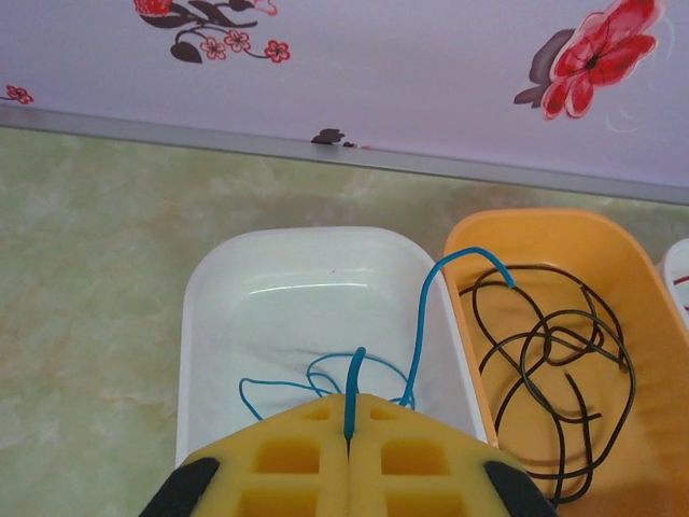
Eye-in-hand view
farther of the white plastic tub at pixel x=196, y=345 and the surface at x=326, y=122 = the surface at x=326, y=122
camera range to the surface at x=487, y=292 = 13.7 in
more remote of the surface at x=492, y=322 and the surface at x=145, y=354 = the surface at x=492, y=322
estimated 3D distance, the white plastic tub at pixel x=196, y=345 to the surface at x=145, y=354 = 2.8 in
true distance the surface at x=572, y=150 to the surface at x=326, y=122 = 9.9 in
